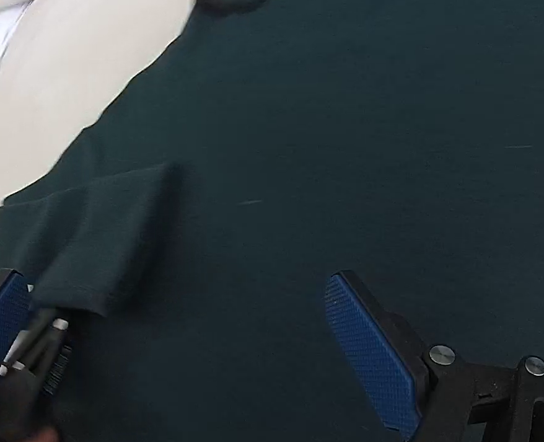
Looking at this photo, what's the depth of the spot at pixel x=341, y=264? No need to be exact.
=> Roughly 0.14m from the viewpoint.
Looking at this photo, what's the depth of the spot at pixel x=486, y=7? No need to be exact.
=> Roughly 0.12m from the viewpoint.
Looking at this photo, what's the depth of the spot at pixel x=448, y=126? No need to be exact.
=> Roughly 0.13m from the viewpoint.
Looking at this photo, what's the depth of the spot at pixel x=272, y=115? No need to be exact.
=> Roughly 0.17m from the viewpoint.
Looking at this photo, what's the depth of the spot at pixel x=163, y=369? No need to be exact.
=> Roughly 0.17m from the viewpoint.
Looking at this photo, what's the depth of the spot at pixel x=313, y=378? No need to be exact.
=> Roughly 0.14m from the viewpoint.
